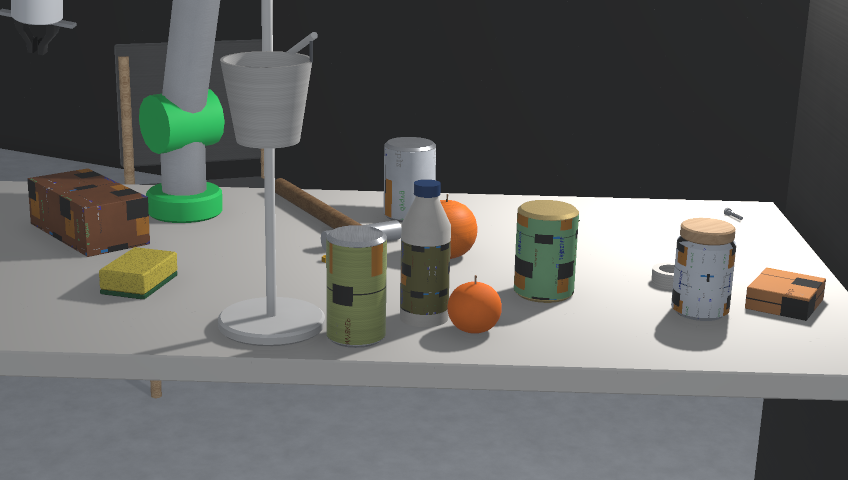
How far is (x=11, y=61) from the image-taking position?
18.131 feet

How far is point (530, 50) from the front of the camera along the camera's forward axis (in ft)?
14.65

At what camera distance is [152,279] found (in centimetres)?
154.0

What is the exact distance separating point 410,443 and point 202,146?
1.47 meters

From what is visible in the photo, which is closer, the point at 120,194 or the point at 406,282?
the point at 406,282

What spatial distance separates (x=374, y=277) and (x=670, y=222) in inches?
25.25

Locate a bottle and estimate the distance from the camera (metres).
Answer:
(425, 258), 1.439 metres

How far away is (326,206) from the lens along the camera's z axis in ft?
5.96

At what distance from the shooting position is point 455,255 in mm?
1671

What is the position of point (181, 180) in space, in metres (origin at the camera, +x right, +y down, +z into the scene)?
(-0.342, -0.084, 1.812)

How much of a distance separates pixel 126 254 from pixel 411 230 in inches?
15.14

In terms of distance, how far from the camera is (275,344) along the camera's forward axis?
1.40m

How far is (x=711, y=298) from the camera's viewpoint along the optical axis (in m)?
1.49

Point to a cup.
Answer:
[267,96]

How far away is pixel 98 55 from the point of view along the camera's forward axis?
5.31m

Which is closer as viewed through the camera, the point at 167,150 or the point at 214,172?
the point at 167,150

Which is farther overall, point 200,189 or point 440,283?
point 200,189

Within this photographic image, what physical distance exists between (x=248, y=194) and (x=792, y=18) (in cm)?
261.3

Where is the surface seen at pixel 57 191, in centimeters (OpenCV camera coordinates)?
(-48.9, -6.5, 171.2)
